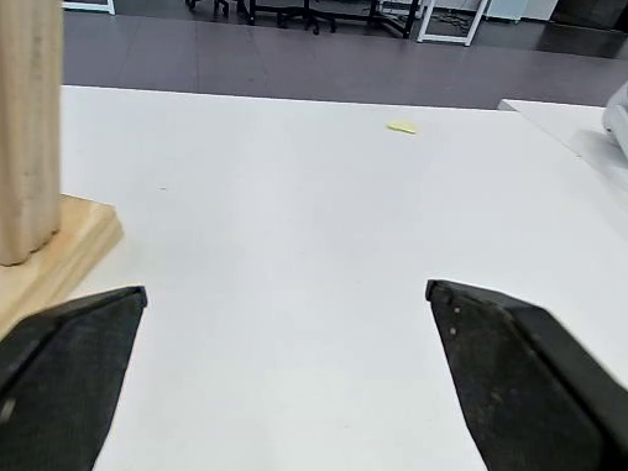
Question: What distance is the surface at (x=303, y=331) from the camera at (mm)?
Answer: The depth is 212 mm.

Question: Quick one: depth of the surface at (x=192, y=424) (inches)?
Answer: Roughly 7 in.

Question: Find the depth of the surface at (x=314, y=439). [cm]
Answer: 17 cm, roughly.

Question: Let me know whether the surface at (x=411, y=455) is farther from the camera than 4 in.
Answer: yes

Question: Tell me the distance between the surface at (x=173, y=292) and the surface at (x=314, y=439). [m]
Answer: Close to 0.12 m.

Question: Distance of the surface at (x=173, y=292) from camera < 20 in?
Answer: yes

